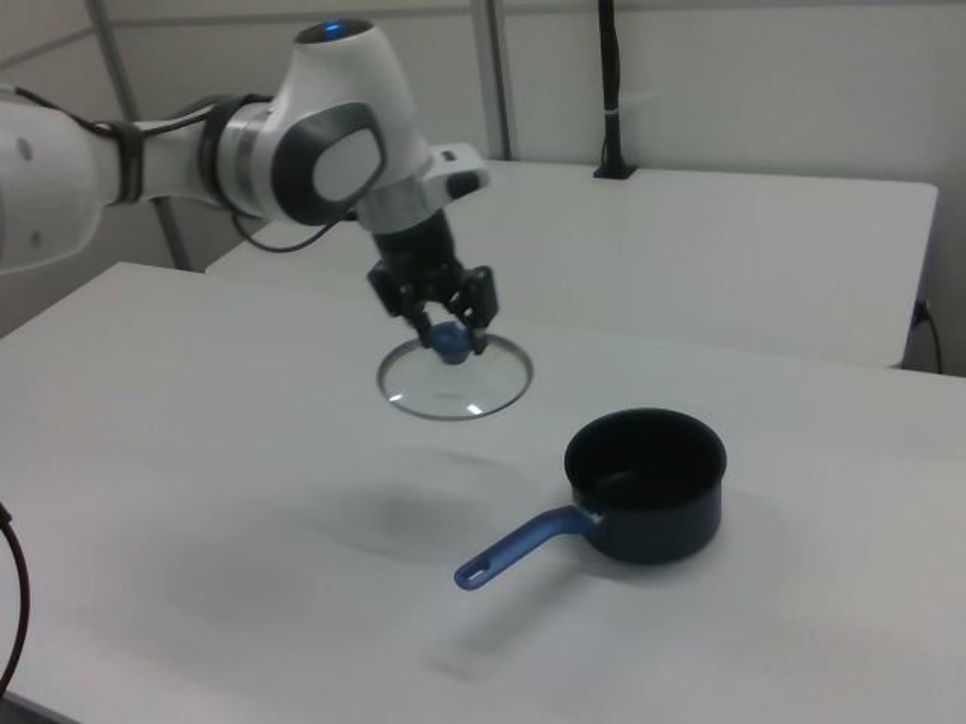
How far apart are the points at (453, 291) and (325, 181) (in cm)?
21.8
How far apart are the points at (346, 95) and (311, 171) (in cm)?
7.6
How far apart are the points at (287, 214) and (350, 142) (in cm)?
7.8
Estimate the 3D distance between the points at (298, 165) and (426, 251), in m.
0.182
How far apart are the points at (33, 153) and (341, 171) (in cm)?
24.3
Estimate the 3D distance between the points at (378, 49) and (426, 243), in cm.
18.4
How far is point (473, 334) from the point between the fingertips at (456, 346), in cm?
4.8
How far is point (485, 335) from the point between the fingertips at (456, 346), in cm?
4.8
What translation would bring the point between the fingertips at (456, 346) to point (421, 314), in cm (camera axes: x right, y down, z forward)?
-3.7, -3.4, -0.6
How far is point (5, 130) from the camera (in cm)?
55.2
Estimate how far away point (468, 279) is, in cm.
89.6
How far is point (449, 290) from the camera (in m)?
0.910
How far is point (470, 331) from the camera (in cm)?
94.0
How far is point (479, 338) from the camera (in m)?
0.948
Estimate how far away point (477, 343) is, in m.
0.952
